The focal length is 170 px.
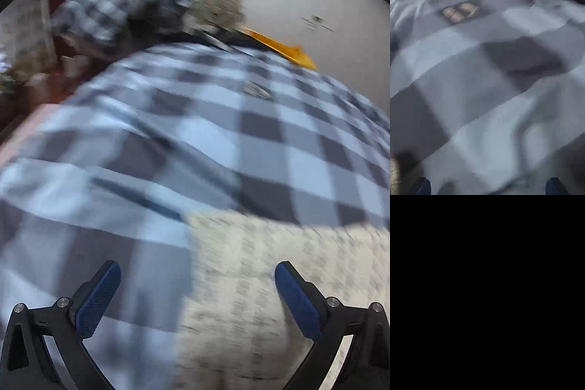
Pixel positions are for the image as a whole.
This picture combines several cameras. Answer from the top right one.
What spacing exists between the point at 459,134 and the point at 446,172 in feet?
0.11

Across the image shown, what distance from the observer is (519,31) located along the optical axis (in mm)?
237

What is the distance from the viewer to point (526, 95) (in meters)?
0.17

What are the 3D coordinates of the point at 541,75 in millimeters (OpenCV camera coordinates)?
(59, -27, 187)

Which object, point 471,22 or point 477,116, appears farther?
point 471,22

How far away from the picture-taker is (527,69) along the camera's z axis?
19.1 cm

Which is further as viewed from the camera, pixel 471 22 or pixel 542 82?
pixel 471 22

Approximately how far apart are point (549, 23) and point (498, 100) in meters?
0.18

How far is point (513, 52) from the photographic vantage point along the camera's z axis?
20.9 cm

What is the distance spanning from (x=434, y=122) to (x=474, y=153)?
4.8cm

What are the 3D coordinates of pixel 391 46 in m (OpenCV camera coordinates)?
(-0.143, -0.084, 0.227)

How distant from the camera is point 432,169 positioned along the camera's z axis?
0.427 ft

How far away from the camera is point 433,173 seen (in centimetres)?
12.8

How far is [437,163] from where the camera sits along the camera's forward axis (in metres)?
0.13

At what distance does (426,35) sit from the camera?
0.24 meters

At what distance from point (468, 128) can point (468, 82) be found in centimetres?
5.2

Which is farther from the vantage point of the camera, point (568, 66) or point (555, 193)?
point (568, 66)

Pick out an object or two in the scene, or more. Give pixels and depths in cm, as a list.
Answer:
- checked bedspread (488, 83): 17.9 cm
